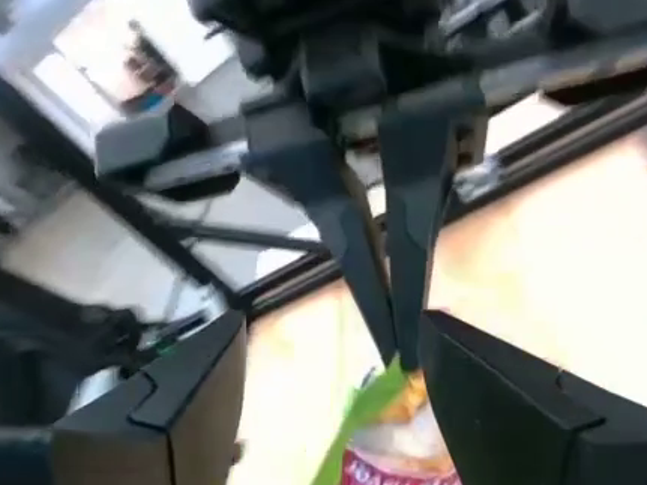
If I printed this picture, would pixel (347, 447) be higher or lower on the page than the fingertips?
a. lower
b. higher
a
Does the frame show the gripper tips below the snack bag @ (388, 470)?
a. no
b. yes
a
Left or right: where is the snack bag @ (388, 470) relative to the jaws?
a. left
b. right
b
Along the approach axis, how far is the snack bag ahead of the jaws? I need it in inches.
0.5 inches
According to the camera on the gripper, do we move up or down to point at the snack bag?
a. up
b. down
b
